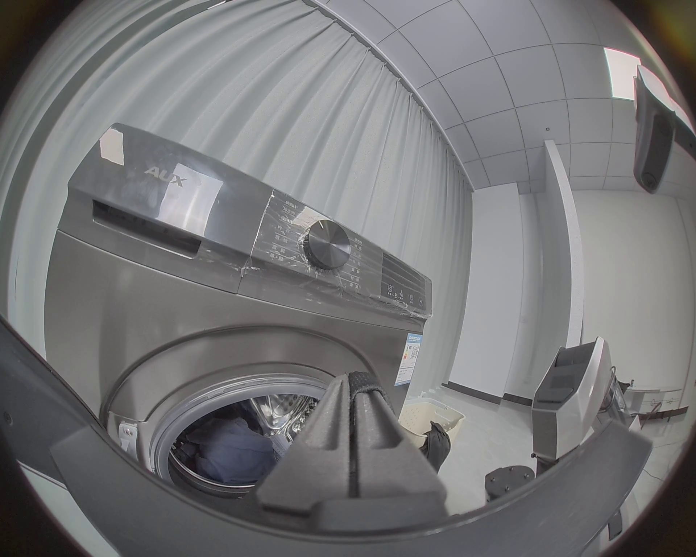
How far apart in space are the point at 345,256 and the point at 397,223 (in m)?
1.079

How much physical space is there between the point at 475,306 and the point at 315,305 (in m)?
2.474

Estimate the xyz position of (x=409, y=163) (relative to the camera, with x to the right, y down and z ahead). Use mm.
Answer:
(487, -910, 1313)

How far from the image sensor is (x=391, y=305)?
0.301 metres

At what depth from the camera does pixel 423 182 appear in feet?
4.725

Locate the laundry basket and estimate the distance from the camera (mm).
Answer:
(427, 416), 808 mm

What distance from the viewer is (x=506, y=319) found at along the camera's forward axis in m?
1.759

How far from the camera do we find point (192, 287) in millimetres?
143

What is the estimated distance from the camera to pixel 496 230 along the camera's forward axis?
2.092 m

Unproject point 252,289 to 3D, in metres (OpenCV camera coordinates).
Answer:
(-0.096, 0.012, 0.177)

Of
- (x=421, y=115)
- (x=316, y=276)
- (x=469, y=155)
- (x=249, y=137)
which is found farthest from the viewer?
(x=469, y=155)

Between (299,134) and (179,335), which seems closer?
(179,335)

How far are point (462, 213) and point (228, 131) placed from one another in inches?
95.84

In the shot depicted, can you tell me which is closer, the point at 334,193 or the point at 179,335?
the point at 179,335

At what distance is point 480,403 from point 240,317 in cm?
250.1

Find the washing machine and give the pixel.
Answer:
[144,291]

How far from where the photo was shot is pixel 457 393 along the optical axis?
72.47 inches

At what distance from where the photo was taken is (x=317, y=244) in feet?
0.675

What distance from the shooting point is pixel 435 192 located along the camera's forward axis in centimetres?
158.1
